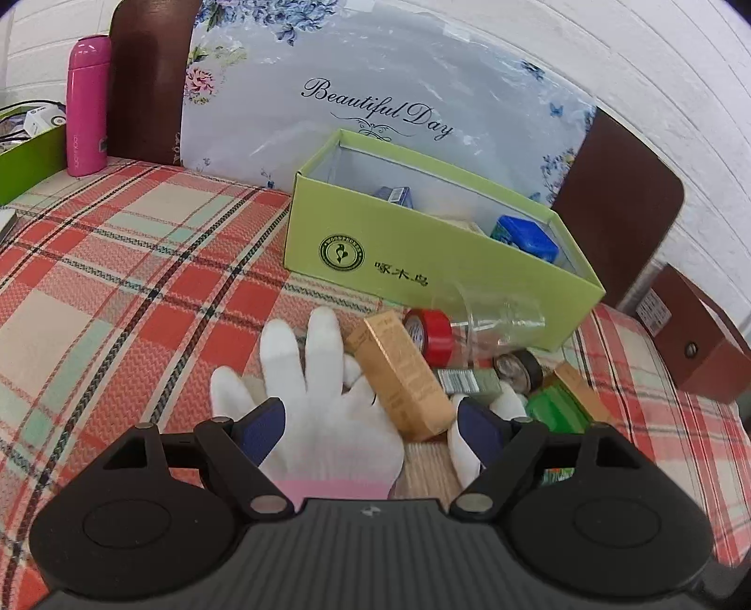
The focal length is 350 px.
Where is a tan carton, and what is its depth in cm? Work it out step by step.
Position in the image: (403, 375)
Endpoints: (364, 318), (435, 435)
Size in pixels = √((435 − 364)² + (435 − 318)²) = 137 px
True size ≈ 8.0 cm
Distance = focal length × true size ÷ size in pixels = 350 × 8.0 ÷ 137 = 20.4 cm
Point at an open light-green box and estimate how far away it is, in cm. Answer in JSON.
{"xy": [422, 263], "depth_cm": 26.6}
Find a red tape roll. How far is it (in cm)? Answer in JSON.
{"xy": [430, 330], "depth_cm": 22.5}
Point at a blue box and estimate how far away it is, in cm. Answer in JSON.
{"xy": [525, 237], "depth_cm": 30.5}
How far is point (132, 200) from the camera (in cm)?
29.9
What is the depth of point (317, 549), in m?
0.048
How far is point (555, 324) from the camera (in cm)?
29.1
